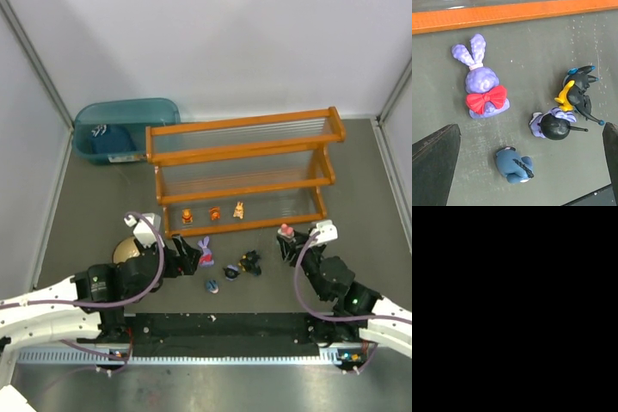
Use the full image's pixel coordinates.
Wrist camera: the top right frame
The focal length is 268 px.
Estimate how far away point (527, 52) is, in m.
0.348
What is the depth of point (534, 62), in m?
0.352
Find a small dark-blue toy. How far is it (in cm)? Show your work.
Location: (513, 164)
Endpoints: (496, 166), (533, 163)
Apparent size = sqrt((533 - 496)^2 + (166 - 163)^2) = 37 px
True size: about 4.1 cm
Depth = focal length * true size / apparent size = 268 * 4.1 / 37 = 29.7 cm
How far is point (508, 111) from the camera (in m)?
0.322
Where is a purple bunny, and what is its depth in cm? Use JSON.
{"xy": [481, 78], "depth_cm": 28.0}
